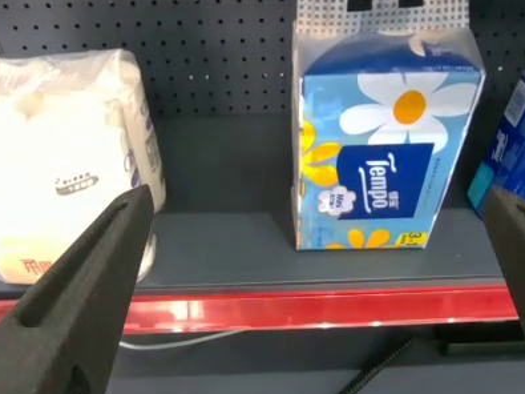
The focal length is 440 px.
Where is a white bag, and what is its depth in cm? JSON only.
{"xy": [41, 147], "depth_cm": 30.7}
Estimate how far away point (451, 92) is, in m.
0.316
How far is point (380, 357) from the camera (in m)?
0.769
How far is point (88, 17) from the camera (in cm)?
50.3
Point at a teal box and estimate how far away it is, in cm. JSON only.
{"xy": [387, 91], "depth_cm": 31.4}
